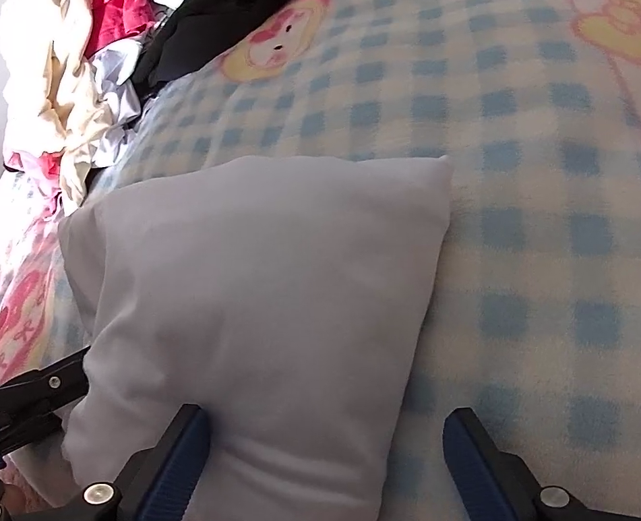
The spot at pixel (92,436) and the spot at pixel (168,439): which one is nearer to the camera? -> the spot at pixel (168,439)
What's the depth to the spot at pixel (597,431)? No need to be exact. -> 8 cm
Say the depth of the spot at pixel (164,132). No need to be exact. -> 29 cm
The spot at pixel (92,436) from the spot at pixel (420,393), distance? No need to be exact. -> 11 cm
Can you tell if the spot at pixel (505,477) is more than 20 cm away from the camera? Write 1 for yes and 0 for no. -> 0
how far is the spot at pixel (597,431) from the spot at pixel (168,439) in real life
No need to be exact. -> 11 cm
